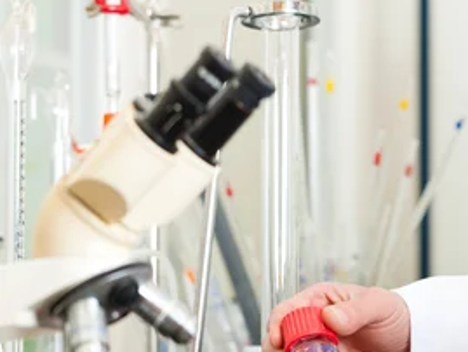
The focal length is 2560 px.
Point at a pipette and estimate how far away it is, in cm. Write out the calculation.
Location: (385, 185)
Edge pixels: (367, 277), (409, 81)
Span in the image = √((409 - 367)² + (277 - 81)²) = 200 px
Real span ≈ 19.7 cm
Depth = focal length · real span / span in the image = 2560 · 19.7 / 200 = 252.2 cm
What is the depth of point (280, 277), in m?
1.867
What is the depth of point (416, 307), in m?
1.855
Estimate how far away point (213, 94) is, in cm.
144.1
